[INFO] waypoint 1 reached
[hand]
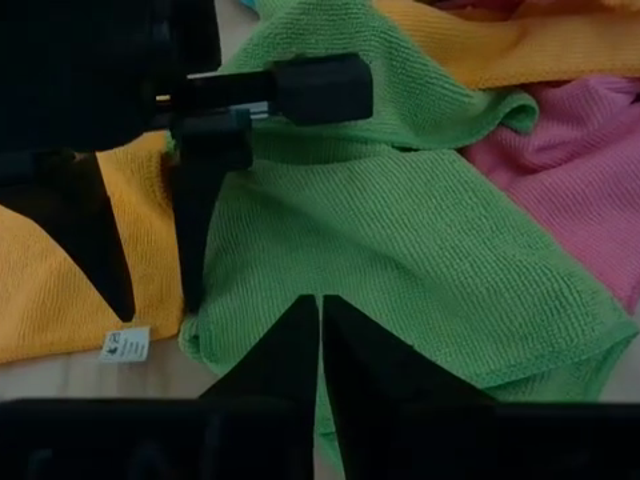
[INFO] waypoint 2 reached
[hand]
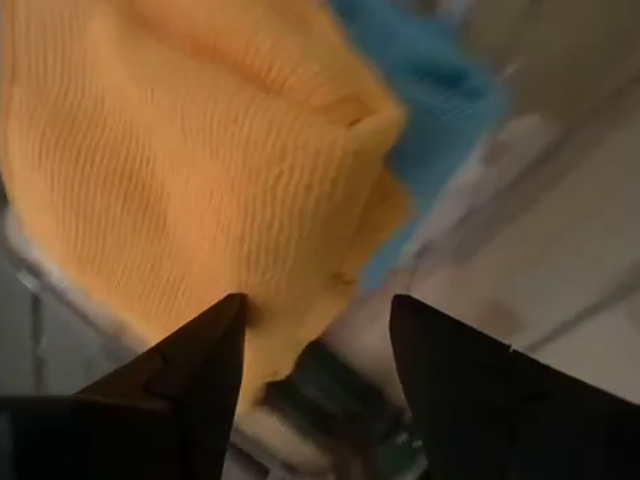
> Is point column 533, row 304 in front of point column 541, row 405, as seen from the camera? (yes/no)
No
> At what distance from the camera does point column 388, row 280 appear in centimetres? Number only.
21.8
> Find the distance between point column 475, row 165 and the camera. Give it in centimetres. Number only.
17.0
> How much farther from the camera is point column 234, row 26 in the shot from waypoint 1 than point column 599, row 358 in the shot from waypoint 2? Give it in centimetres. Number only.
11.9
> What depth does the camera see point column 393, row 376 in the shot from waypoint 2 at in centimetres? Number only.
25.6
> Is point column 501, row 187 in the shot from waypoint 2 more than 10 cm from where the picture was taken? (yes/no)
Yes
